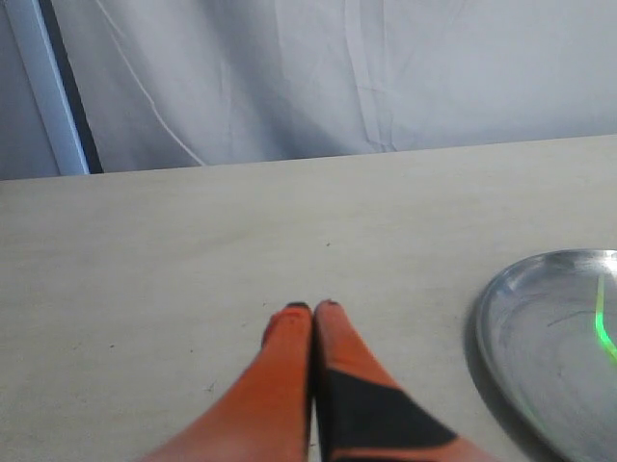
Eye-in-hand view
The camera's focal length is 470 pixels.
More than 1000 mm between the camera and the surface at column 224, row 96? No
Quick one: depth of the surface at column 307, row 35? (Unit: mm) 634 mm
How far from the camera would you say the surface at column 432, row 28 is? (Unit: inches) 25.3 in
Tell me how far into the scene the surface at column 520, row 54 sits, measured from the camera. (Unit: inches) 26.3 in
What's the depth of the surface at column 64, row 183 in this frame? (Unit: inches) 24.8 in
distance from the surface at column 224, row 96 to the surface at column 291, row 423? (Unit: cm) 64.4 cm
